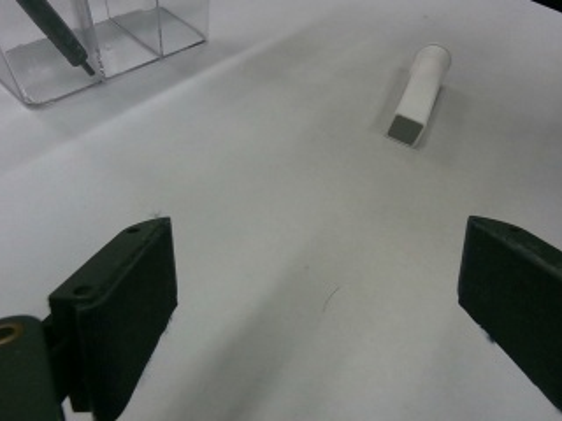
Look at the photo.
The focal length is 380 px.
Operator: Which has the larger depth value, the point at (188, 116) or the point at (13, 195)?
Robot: the point at (188, 116)
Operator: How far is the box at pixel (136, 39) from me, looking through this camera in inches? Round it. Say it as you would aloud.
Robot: nine inches
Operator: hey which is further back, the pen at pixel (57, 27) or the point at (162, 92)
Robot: the point at (162, 92)
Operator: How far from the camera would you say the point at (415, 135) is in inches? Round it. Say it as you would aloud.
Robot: nine inches
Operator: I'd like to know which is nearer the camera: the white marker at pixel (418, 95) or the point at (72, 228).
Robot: the point at (72, 228)
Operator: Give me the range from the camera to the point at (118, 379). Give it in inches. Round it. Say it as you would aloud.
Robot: three inches
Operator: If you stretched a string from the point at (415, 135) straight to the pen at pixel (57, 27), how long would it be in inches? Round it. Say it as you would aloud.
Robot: eight inches
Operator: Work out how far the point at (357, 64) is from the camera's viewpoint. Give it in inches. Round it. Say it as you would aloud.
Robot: eleven inches
